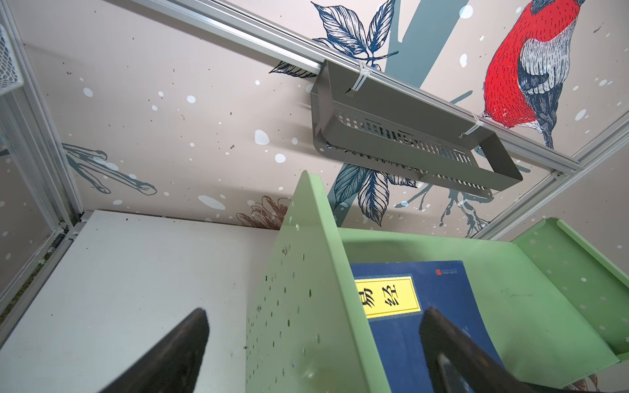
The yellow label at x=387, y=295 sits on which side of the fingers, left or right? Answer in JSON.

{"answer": "right"}

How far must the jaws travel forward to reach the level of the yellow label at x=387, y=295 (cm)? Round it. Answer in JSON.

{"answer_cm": 8}

